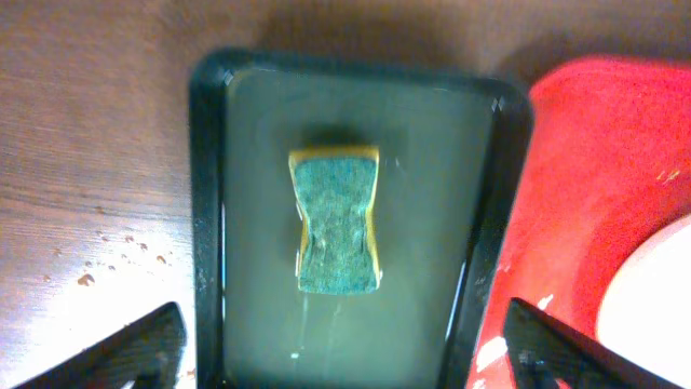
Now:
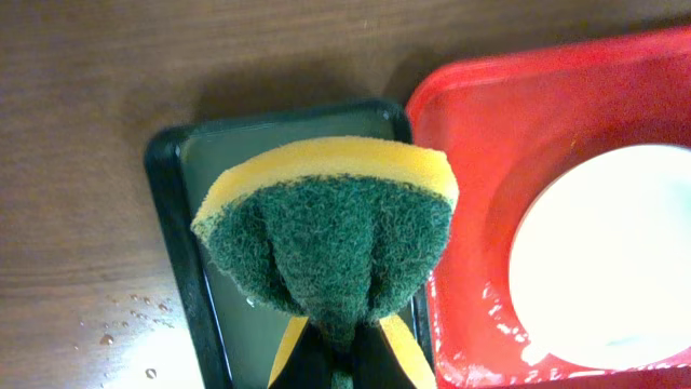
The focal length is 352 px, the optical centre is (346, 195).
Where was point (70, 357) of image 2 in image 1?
[38, 290]
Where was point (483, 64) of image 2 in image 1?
[627, 70]
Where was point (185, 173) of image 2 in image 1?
[228, 109]
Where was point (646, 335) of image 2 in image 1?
out of view
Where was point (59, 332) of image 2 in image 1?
[31, 259]
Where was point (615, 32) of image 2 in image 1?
out of view
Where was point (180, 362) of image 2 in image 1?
hidden
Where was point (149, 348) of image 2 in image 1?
[134, 301]
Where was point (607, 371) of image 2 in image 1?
out of view
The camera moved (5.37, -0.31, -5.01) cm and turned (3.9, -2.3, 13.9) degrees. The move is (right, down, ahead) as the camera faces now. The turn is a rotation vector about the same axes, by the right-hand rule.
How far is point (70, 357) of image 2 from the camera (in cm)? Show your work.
Same point in image 1: (38, 290)
Lens distortion: small
With the camera's turn undone = (38, 290) rotated by (-3.9, 2.3, -13.9) degrees = (88, 382)
Parallax in y = 382 - 357 = 25 px
Pixels from centre = 382 - 195 = 187 px
Depth = (focal length × move down - pixels from centre × move ahead) / parallax = (352 × (-0.31) - 187 × (-5.01)) / 25 = (-109.12 - (-936.87)) / 25 = 827.75 / 25 = 33.1 cm
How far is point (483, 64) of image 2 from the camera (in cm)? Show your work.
Same point in image 1: (627, 70)
Lens distortion: small
With the camera's turn undone = (627, 70) rotated by (-3.9, 2.3, -13.9) degrees = (606, 28)
Parallax in x = 606 - 483 = 123 px
Pixels from centre = 606 - 346 = 260 px
Depth = (focal length × move right - pixels from centre × move ahead) / parallax = (352 × 5.37 - 260 × (-5.01)) / 123 = (1890.24 - (-1302.6)) / 123 = 3192.84 / 123 = 26.0 cm
